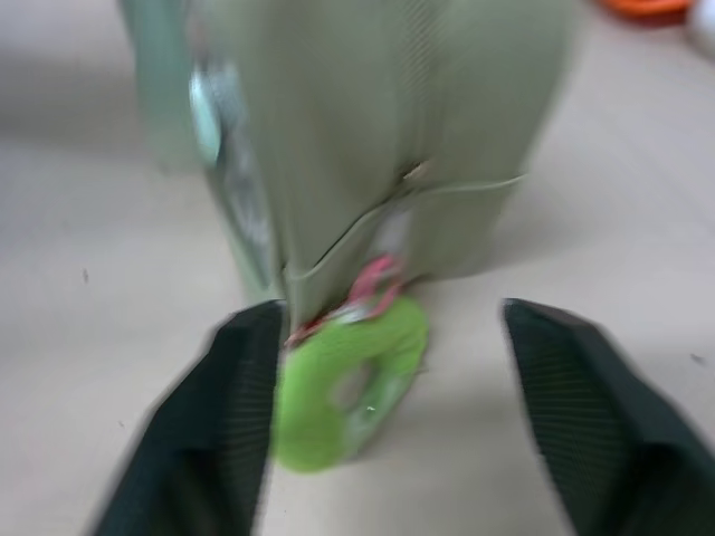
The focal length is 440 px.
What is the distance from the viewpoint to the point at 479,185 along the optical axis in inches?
5.39

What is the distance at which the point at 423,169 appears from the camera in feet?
0.39

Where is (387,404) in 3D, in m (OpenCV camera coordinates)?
(0.012, 0.046, 0.147)

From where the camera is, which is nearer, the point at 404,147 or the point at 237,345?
the point at 237,345

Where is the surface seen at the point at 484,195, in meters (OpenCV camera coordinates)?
(0.043, -0.023, 0.144)

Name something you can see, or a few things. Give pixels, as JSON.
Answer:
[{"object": "lime ring", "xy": [345, 384]}]

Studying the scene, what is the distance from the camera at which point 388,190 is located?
0.12 m

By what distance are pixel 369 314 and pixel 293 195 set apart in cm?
5.1

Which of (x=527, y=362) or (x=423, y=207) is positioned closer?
(x=527, y=362)

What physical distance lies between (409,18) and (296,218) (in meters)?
0.05

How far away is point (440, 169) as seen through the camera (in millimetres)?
122

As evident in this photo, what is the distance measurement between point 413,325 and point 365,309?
0.02 metres

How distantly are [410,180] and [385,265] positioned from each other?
2.9 centimetres

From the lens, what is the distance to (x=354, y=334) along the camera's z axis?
0.445 ft

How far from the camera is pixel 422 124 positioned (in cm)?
10.6

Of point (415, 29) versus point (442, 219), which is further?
point (442, 219)

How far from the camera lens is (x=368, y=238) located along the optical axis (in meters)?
0.12

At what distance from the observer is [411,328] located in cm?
15.1
